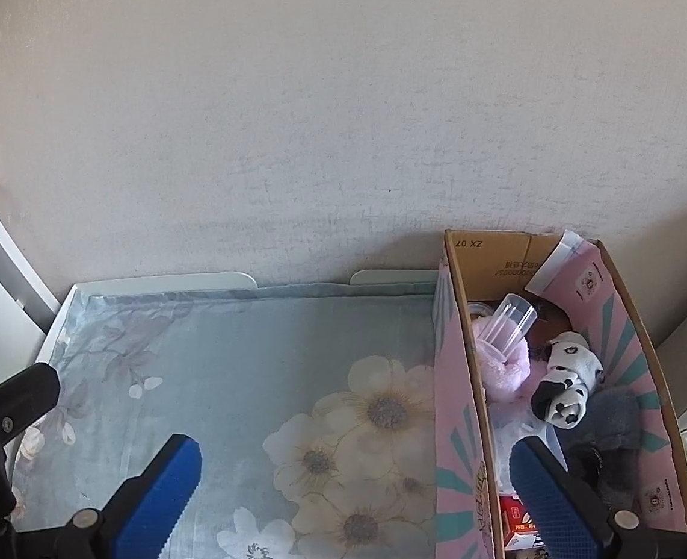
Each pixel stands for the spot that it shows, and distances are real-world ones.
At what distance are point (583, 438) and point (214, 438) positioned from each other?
0.306 m

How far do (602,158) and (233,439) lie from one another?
0.405m

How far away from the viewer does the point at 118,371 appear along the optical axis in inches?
13.60

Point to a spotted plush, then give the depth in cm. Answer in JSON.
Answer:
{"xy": [569, 380], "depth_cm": 23.1}

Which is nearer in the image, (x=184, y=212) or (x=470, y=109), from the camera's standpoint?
(x=470, y=109)

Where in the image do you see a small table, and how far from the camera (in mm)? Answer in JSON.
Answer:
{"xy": [52, 338], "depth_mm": 344}

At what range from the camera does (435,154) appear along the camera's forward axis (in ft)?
0.907

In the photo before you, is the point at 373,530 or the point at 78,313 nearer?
the point at 373,530

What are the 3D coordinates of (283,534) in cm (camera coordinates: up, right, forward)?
(-19.4, -4.8, 23.5)

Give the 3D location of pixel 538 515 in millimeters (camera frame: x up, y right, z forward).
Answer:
(-62, 53, 75)

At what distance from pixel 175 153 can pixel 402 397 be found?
29.1 centimetres

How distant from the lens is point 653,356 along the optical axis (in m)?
0.213

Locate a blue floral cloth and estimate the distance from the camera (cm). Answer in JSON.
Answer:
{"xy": [244, 404], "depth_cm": 31.7}

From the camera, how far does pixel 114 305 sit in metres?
0.408

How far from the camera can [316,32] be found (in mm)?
212

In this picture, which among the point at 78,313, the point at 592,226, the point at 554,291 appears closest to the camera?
the point at 592,226

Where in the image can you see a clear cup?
(512, 323)

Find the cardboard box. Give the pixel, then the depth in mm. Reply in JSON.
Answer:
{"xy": [653, 404], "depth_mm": 196}

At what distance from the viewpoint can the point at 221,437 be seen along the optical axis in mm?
295

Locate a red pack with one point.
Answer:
[518, 518]

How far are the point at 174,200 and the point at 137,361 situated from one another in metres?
0.179

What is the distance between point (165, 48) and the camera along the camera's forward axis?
0.700 ft

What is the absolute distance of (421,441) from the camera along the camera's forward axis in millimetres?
283
